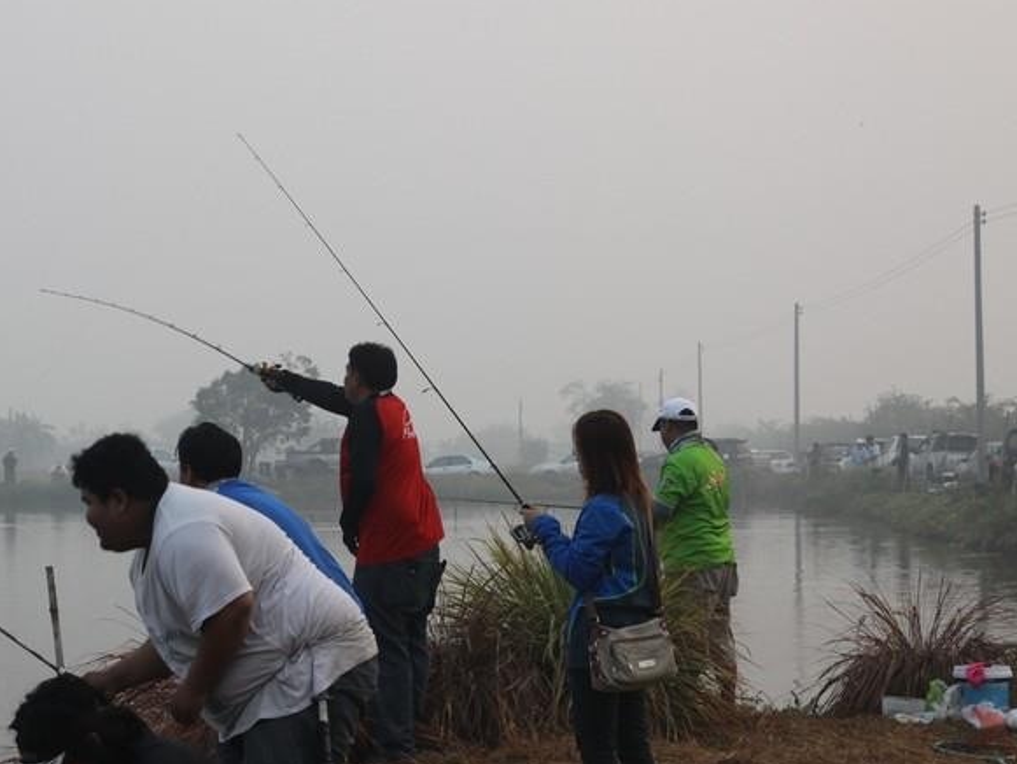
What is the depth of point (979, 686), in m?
8.867
